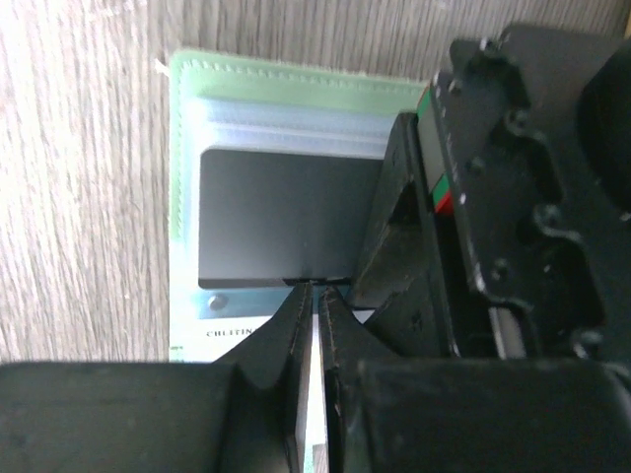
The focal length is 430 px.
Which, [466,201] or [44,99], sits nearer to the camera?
[466,201]

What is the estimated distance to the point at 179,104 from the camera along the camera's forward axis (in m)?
0.119

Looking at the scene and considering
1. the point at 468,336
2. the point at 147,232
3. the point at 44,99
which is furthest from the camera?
the point at 147,232

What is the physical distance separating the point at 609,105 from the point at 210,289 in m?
0.115

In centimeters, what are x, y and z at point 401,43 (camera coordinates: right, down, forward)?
(2.7, -6.0, 13.3)

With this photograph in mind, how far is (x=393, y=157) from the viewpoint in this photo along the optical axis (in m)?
0.111

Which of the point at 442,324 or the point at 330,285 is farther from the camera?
the point at 330,285

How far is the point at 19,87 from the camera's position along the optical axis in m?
0.113

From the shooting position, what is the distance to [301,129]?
0.122 meters

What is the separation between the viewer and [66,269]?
13.7 cm

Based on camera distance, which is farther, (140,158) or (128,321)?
(128,321)

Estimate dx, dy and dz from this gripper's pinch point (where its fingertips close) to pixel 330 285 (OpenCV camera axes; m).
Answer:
(0.006, -0.003, -0.005)

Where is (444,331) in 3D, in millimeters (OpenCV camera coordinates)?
(23, 17, 74)

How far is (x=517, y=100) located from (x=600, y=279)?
0.039 metres

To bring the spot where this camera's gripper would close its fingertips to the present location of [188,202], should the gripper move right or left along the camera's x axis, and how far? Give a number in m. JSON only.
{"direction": "left", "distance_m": 0.035}

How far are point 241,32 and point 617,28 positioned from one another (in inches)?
5.18

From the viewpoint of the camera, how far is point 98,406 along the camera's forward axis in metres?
0.032

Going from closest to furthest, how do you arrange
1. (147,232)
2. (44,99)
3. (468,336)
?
(468,336) → (44,99) → (147,232)

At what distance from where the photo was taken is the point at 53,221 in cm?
13.0

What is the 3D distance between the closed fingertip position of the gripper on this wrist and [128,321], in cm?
6.6

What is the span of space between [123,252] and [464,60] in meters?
0.114

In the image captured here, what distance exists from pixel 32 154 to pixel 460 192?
11.6 cm

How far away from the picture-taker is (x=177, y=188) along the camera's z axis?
131mm

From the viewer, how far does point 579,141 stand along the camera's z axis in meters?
0.075

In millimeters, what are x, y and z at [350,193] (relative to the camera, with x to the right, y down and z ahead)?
(11, -13, 129)

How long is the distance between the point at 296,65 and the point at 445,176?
6.8 cm
